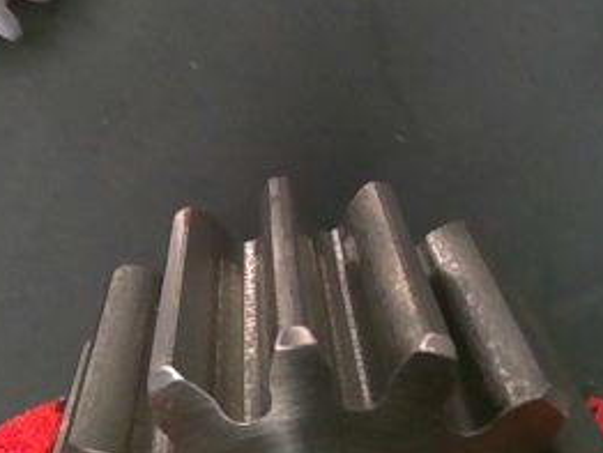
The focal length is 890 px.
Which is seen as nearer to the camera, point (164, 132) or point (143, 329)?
point (143, 329)

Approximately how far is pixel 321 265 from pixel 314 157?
0.354 ft

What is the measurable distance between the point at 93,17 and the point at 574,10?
99 mm

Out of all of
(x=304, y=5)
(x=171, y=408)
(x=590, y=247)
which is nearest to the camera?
(x=171, y=408)

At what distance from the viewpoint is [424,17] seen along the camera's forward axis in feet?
0.599

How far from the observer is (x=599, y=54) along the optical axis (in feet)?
0.618

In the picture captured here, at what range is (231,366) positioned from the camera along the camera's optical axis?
75mm

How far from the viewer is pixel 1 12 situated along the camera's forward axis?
0.155 metres

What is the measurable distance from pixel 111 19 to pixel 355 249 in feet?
0.355

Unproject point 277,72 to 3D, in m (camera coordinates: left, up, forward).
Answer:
(0.005, 0.032, 0.184)

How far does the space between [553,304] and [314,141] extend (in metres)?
0.068

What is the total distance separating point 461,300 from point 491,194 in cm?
11.9

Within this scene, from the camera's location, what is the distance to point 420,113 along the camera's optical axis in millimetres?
190

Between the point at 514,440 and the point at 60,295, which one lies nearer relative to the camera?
the point at 514,440

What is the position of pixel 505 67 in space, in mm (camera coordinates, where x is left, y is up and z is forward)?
(-42, 34, 188)

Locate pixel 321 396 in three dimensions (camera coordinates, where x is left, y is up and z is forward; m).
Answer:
(-0.001, -0.013, 0.069)

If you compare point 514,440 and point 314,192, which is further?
point 314,192

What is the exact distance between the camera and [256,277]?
8.4cm

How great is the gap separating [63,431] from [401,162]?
12.8 cm

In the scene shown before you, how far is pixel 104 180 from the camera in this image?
0.188 m

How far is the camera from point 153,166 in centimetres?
18.8

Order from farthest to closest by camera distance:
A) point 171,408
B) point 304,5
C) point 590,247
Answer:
1. point 590,247
2. point 304,5
3. point 171,408

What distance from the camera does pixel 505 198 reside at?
0.650 feet
